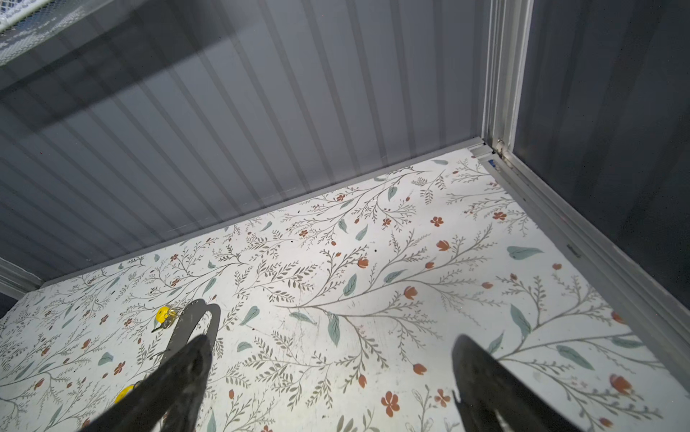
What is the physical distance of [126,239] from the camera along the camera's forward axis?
60.4 cm

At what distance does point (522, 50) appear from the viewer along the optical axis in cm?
33.9

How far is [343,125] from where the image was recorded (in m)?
0.44

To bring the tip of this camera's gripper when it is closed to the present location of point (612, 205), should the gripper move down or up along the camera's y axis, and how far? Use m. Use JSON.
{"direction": "up", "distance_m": 0.056}

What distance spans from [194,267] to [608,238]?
2.010 feet

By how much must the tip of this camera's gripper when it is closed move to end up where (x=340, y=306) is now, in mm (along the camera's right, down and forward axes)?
(11, 63, 212)

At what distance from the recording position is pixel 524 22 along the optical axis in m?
0.32

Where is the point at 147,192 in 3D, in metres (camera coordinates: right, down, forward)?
(-0.393, -0.035, 0.517)

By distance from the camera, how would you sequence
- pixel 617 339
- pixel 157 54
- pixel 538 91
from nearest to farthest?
1. pixel 617 339
2. pixel 538 91
3. pixel 157 54

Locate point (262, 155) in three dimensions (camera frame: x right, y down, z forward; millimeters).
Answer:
(-136, -99, 471)

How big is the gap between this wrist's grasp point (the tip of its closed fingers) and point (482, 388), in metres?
0.05

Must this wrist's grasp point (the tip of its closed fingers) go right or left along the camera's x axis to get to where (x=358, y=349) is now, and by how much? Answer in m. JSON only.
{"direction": "right", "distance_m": 0.030}

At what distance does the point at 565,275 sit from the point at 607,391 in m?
0.09

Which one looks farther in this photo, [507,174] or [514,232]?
[507,174]

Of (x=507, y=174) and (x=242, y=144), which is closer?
(x=507, y=174)

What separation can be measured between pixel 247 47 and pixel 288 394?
0.43 m

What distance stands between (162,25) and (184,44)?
30mm

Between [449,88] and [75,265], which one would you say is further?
[75,265]

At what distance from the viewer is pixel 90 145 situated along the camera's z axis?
1.457ft

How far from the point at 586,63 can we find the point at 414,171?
227 mm

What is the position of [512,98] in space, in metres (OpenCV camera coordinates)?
(0.286, -0.166, 0.383)

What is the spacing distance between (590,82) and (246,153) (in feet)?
1.60

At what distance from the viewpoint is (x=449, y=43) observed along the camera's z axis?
364 mm

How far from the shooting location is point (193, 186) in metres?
0.51

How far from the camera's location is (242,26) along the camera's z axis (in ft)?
1.12

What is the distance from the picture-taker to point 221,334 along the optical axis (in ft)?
1.11

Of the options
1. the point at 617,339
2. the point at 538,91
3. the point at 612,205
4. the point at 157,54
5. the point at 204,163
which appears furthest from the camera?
the point at 204,163
